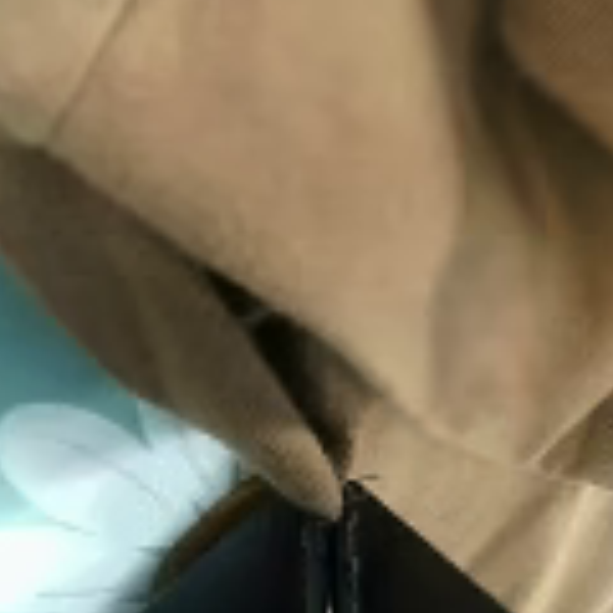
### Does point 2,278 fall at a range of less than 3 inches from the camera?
no

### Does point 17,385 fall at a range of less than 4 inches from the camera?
no

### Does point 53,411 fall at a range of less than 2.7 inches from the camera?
no

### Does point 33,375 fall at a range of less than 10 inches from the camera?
yes

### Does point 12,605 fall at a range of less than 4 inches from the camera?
no

